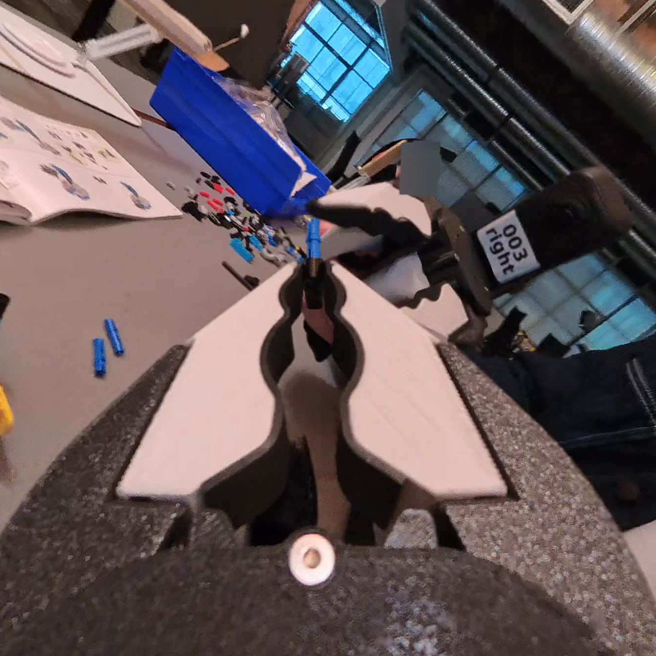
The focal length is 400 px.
**how far away is pixel <236, 192> from the camera in this shot**
~24.3 inches.

**Seen from the camera, which is farther off, pixel <90, 420> or pixel <206, 44>?**
Pixel <206, 44>.

**how far is pixel <78, 299> from pixel <407, 336> in real life**
~8.3 inches.

**Ranking pixel <106, 129> and pixel <78, 299> by distance from the camera, which comes out farther?**
Pixel <106, 129>.

**which is deeper pixel <193, 421> or pixel <407, 336>**
Pixel <407, 336>.

**Between pixel <206, 44> and pixel <193, 421>, how far is it?**
~20.7 inches.

